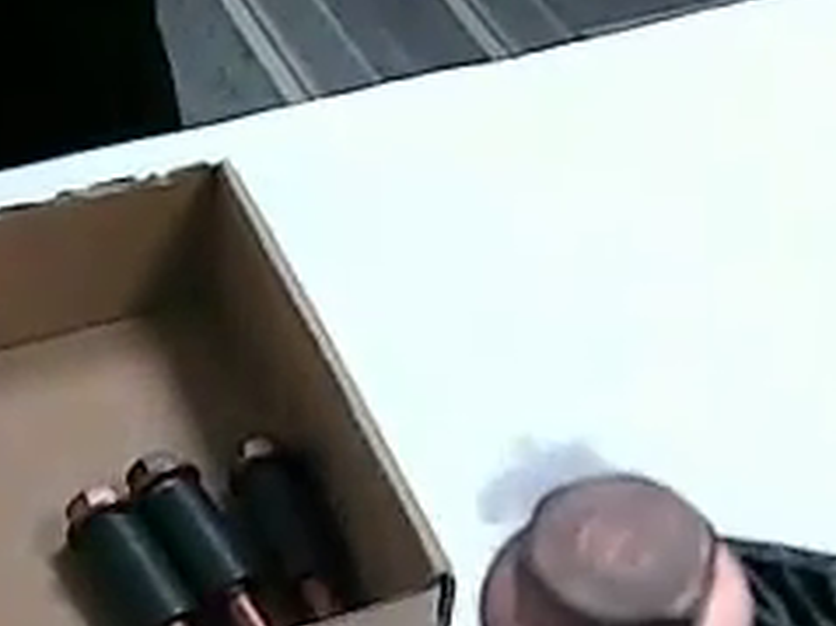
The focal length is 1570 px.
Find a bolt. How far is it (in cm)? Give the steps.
Pixel: (613, 554)
Endpoints: (515, 577), (711, 577)
Apparent size = 711 - 515 = 196 px
Actual size ~ 1.5 cm
Distance from the camera = focal length * actual size / apparent size = 1570 * 1.5 / 196 = 12.0 cm
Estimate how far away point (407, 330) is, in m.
0.474
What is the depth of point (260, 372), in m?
0.443
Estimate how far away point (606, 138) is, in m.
0.535
